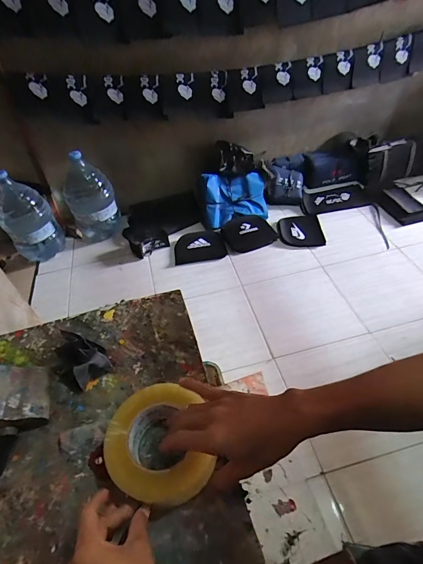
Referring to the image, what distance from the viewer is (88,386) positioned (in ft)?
1.643

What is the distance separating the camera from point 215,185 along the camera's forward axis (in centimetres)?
170.9

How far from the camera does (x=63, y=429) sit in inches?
18.07

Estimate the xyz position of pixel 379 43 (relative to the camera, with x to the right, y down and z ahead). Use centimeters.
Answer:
(76.1, -108.2, 147.3)

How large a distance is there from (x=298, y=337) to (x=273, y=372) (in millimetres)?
176

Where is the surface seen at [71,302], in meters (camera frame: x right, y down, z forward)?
(-0.647, 0.096, 1.499)

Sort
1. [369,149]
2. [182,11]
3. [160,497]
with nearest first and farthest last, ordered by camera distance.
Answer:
1. [160,497]
2. [182,11]
3. [369,149]

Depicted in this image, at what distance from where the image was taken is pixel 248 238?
1652mm

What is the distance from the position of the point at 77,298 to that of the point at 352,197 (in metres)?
1.522

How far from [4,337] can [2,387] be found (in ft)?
0.495

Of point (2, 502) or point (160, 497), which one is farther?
point (2, 502)

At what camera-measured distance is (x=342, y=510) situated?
0.926 meters

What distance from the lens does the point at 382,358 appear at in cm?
118.2

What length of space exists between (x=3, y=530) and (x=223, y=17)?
1.716 meters

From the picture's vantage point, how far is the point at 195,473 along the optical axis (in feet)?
1.219

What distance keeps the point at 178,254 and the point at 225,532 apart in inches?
53.52

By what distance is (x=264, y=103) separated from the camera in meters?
1.586

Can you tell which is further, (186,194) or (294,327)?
(186,194)

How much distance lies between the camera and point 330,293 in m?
1.393

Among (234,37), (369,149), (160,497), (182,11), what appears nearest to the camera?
(160,497)

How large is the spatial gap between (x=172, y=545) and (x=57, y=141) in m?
1.670

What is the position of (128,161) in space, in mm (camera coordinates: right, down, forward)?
(-424, -621, 1666)

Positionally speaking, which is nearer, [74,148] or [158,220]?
[74,148]
